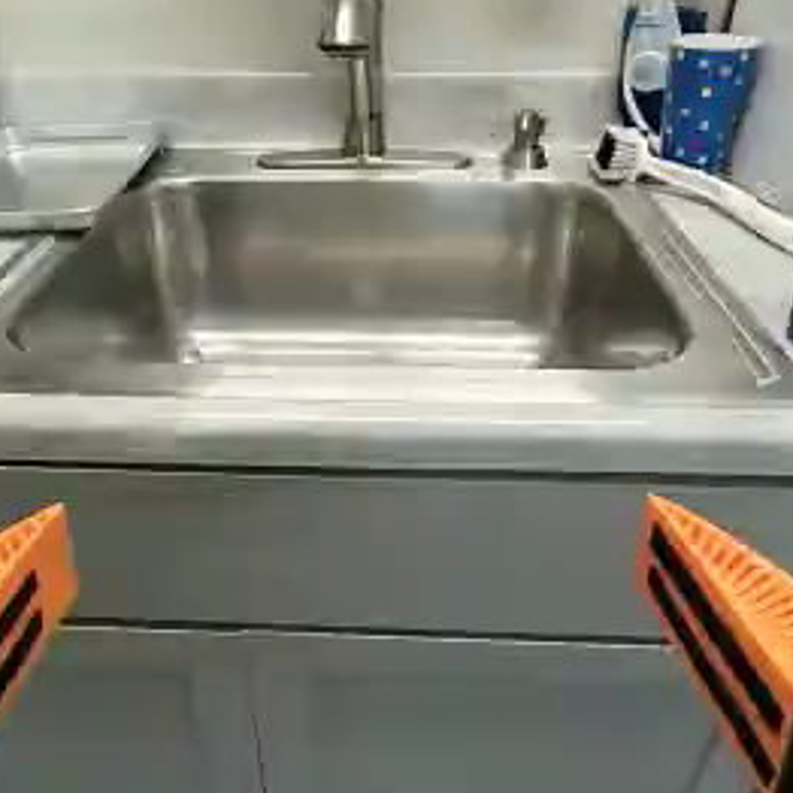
Input: Answer down or up: on screen, which way is the blue dotted cup near 706,104 from the sink near 355,273?
Output: up
Input: Robot gripper fingers open to 7 inches: is the blue dotted cup near 706,104 narrow enough to fit between them?
Output: Yes
Input: Locate the blue dotted cup near 706,104 first; is the shallow metal tray near 22,177 on its left or right side in the image?
Output: left
Input: The sink near 355,273 is where the shallow metal tray near 22,177 has to end up. Which way does it move, left or right?
Output: right
